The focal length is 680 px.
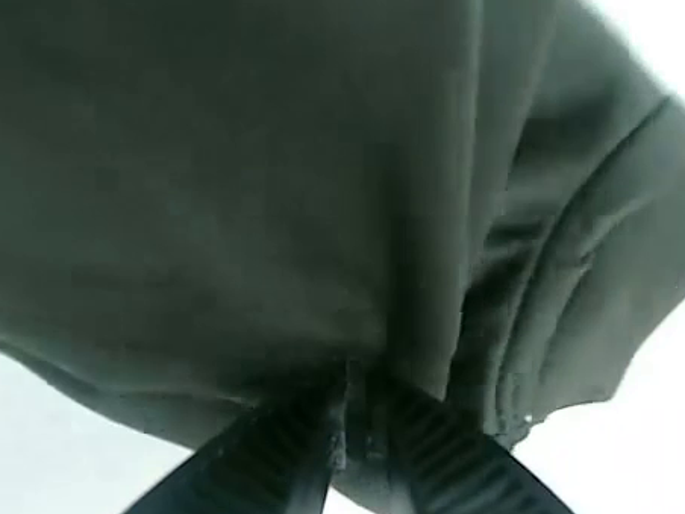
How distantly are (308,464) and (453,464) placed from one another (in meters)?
0.022

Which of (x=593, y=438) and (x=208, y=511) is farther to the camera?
(x=593, y=438)

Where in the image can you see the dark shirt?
(205, 150)

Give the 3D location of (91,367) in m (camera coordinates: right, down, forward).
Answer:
(-0.043, 0.019, 0.122)

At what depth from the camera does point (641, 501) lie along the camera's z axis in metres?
0.147

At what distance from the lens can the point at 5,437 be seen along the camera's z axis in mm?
133

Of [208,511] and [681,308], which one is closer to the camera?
[208,511]

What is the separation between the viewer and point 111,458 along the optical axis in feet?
0.444

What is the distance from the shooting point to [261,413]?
0.377 ft

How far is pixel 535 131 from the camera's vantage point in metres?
0.110

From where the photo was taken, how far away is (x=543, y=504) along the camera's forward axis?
0.090 meters

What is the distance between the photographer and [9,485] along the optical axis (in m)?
0.136

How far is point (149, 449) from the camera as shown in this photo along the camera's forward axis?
13.5cm

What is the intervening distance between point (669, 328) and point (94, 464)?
4.65 inches

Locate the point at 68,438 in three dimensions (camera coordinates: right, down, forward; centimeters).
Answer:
(-5.2, 3.5, 13.4)

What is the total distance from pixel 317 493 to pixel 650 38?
99mm

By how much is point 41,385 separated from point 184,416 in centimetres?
2.7
